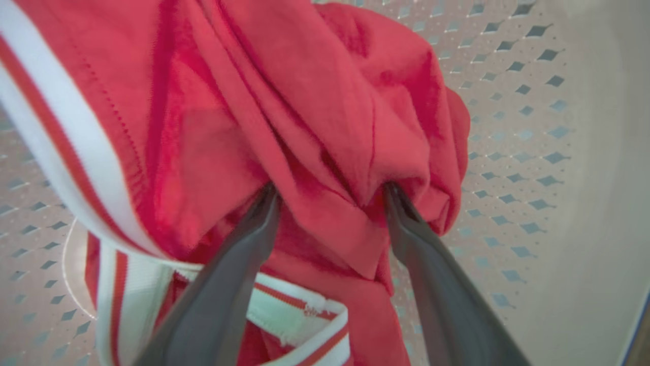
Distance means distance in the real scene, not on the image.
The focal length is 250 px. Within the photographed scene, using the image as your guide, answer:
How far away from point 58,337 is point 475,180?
244 mm

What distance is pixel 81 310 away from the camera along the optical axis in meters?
0.129

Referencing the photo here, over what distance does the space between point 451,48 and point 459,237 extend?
0.377 feet

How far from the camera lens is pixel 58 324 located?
11.5 cm

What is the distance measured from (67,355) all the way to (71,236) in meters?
0.058

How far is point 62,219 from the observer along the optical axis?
11.6 cm

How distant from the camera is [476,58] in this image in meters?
0.141

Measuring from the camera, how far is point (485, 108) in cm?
15.3

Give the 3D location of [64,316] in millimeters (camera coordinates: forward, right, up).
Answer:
(120, -135, -73)

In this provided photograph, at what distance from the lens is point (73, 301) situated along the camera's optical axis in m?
0.127

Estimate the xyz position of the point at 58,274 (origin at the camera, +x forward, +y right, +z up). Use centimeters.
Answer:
(12.0, -13.8, -5.2)

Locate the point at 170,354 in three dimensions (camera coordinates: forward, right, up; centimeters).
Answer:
(5.0, -3.2, -3.8)

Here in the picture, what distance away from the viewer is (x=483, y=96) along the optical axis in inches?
5.95

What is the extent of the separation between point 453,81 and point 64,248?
24.4cm

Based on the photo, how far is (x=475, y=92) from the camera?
6.05 inches

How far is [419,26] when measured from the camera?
0.481 ft
